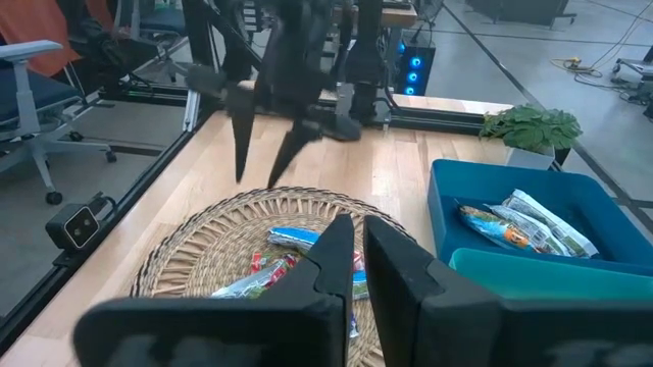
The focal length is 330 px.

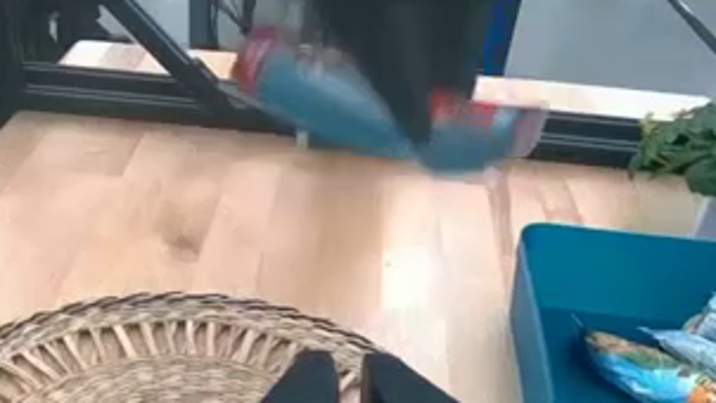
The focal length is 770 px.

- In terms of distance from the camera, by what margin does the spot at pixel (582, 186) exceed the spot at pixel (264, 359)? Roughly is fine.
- Subtracting the depth of the spot at pixel (264, 359) from that of the spot at pixel (582, 186) gives 1 foot.
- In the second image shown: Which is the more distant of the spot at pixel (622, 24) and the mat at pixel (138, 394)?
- Of the spot at pixel (622, 24) and the mat at pixel (138, 394), the one farther from the camera is the spot at pixel (622, 24).
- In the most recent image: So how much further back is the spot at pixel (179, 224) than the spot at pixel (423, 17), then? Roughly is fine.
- The depth of the spot at pixel (179, 224) exceeds that of the spot at pixel (423, 17) by 1 foot.
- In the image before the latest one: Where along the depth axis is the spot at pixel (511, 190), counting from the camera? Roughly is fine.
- As far as I can tell, the spot at pixel (511, 190) is 2 feet from the camera.
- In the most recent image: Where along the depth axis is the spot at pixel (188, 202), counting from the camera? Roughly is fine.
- Measured from the camera, the spot at pixel (188, 202) is 2 feet away.
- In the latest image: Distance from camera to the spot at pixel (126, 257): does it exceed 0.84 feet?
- yes
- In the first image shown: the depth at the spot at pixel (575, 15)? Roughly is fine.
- The scene depth at the spot at pixel (575, 15) is 15 feet.
